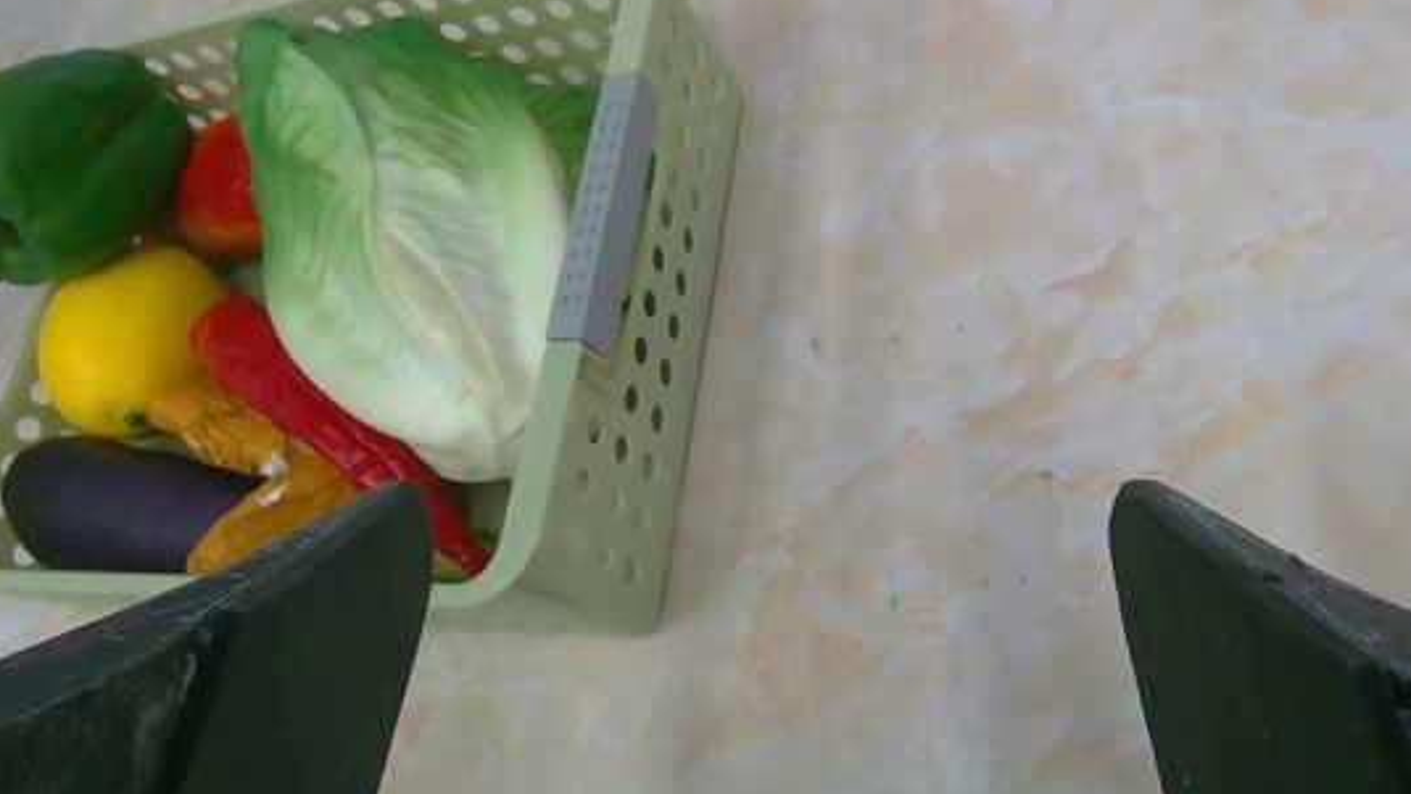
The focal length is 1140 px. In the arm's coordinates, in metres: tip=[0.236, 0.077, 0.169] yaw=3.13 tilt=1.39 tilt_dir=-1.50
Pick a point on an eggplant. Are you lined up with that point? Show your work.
Eggplant: pixel (112, 502)
Going straight down, the gripper lands at: (1045, 720)
Gap right in the image ≈ -0.291 m
Gap up in the image ≈ 0.081 m
Image right, in the arm's axes = (cos(yaw), sin(yaw)) = (cos(3.13), sin(3.13)) = (-1.000, 0.012)
Image up, in the arm's axes = (-sin(yaw), cos(yaw)) = (-0.012, -1.000)
Move = gap right × image right + gap up × image up = -0.291 × (-1.000, 0.012) + 0.081 × (-0.012, -1.000) = (0.290, -0.084) m
New position = tip + move = (0.236, 0.077) + (0.290, -0.084) = (0.526, -0.007) m
Distance to move = √(0.290² + (-0.084)²) = 0.302 m
Lined up (within 0.02 m)? 0.302 ≥ 0.02, so no
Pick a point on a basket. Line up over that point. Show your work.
Basket: pixel (563, 1)
Going straight down, the gripper lands at: (1045, 720)
Gap right in the image ≈ -0.121 m
Gap up in the image ≈ 0.225 m
Image right, in the arm's axes = (cos(yaw), sin(yaw)) = (cos(3.13), sin(3.13)) = (-1.000, 0.012)
Image up, in the arm's axes = (-sin(yaw), cos(yaw)) = (-0.012, -1.000)
Move = gap right × image right + gap up × image up = -0.121 × (-1.000, 0.012) + 0.225 × (-0.012, -1.000) = (0.118, -0.226) m
New position = tip + move = (0.236, 0.077) + (0.118, -0.226) = (0.354, -0.149) m
Distance to move = √(0.118² + (-0.226)²) = 0.255 m
Lined up already (within 0.02 m)? 0.255 ≥ 0.02, so no
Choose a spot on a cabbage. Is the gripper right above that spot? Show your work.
Cabbage: pixel (399, 146)
Going straight down, the gripper lands at: (1045, 720)
Gap right in the image ≈ -0.145 m
Gap up in the image ≈ 0.148 m
Image right, in the arm's axes = (cos(yaw), sin(yaw)) = (cos(3.13), sin(3.13)) = (-1.000, 0.012)
Image up, in the arm's axes = (-sin(yaw), cos(yaw)) = (-0.012, -1.000)
Move = gap right × image right + gap up × image up = -0.145 × (-1.000, 0.012) + 0.148 × (-0.012, -1.000) = (0.143, -0.150) m
New position = tip + move = (0.236, 0.077) + (0.143, -0.150) = (0.379, -0.073) m
Distance to move = √(0.143² + (-0.150)²) = 0.207 m
Lined up (within 0.02 m)? 0.207 ≥ 0.02, so no
